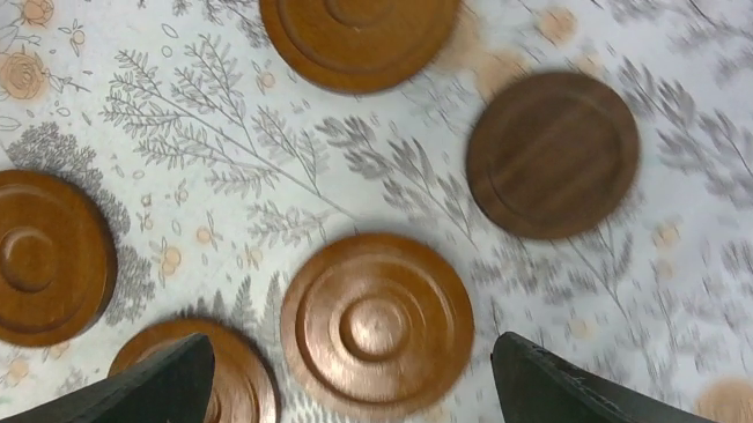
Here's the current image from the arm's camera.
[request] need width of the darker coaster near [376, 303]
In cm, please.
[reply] About 10.7 cm
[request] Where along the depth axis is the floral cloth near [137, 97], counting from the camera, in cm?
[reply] About 29.2 cm
